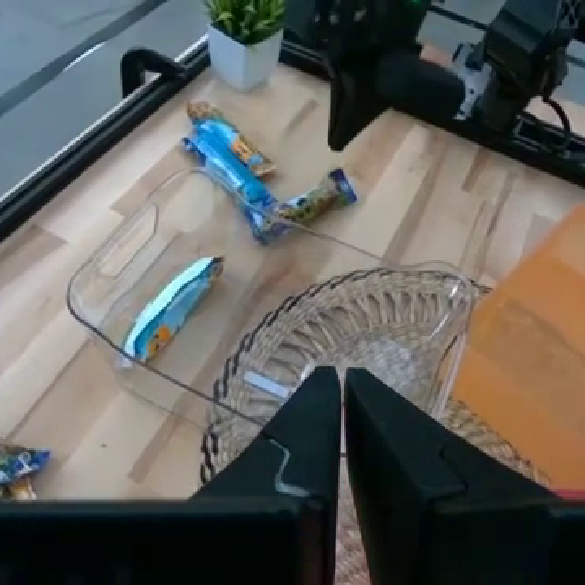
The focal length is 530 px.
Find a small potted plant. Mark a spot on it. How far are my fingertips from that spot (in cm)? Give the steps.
Where the fingertips would meet: pixel (342, 389), depth ≈ 11.0 cm
Small potted plant: pixel (244, 38), depth ≈ 59.6 cm
Forward = object depth - fingertip depth = 59.6 - 11.0 = 48.6 cm
Right of the fingertips ≈ -6.6 cm
Down from the fingertips ≈ -31.4 cm
Distance = √(forward² + right² + down²) = √(48.6² + (-6.6)² + (-31.4)²) = 58.2 cm
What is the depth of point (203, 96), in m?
0.641
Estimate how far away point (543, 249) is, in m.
0.545
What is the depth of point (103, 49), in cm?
205.2
